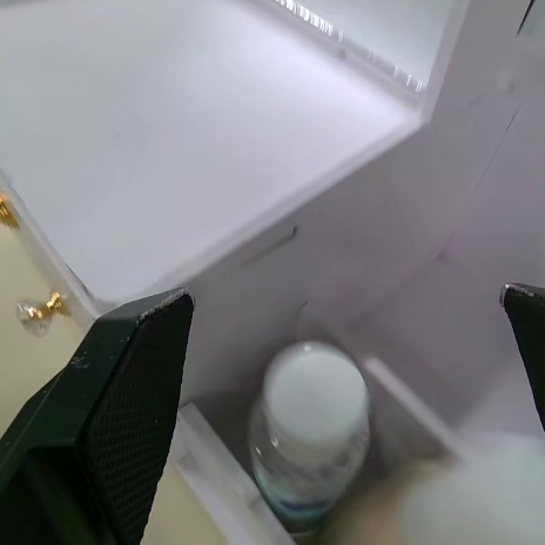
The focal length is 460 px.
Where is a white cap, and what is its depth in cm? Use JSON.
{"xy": [316, 401], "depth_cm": 10.5}
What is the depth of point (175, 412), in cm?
8.9
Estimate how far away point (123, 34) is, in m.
0.174
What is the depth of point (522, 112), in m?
0.195
